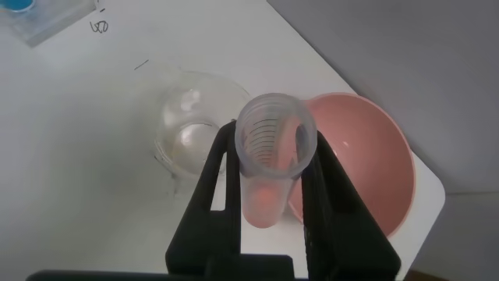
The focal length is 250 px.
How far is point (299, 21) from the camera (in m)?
0.336
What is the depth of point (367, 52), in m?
0.301
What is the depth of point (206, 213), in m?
0.080
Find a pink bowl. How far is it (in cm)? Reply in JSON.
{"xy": [362, 133], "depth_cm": 29.0}
